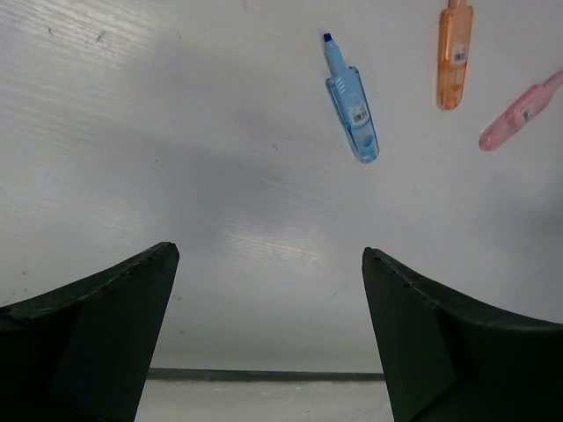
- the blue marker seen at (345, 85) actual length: 11 cm.
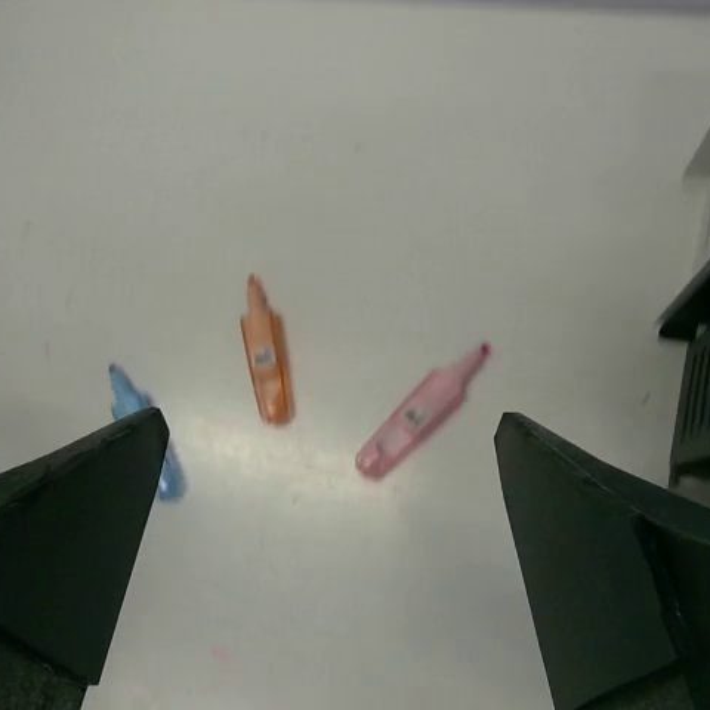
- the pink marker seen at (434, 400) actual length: 12 cm.
